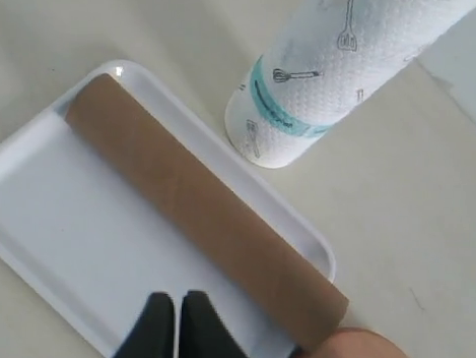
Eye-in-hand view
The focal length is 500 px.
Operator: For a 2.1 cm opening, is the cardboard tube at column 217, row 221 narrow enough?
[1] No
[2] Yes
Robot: 1
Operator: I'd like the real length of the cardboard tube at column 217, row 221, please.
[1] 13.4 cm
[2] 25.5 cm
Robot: 2
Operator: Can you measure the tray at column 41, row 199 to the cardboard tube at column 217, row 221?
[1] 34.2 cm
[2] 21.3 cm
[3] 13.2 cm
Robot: 3
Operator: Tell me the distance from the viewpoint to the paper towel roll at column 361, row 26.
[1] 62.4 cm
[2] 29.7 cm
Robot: 2
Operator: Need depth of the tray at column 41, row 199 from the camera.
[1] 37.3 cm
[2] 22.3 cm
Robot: 1
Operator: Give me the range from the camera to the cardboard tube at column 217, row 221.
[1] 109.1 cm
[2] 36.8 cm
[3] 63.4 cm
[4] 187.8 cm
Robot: 2
